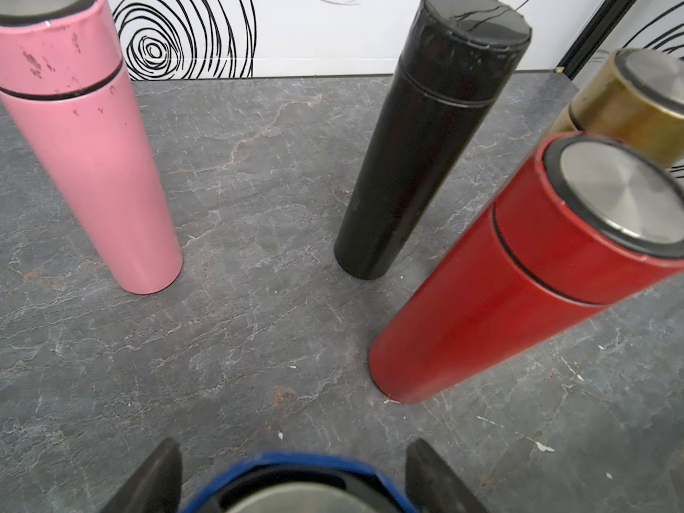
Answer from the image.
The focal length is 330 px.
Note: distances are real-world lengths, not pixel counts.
Measured point to point, the spot at pixel 641,79 and the spot at pixel 276,212 are 29 cm apart.
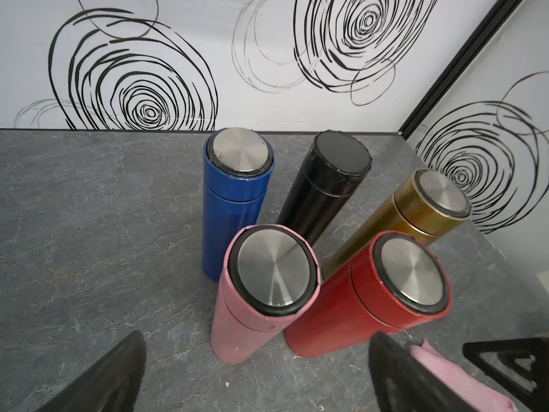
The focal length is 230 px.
Measured point to point, the spot at pixel 1,178 and the pink thermos at pixel 244,321 are 49 cm apart.
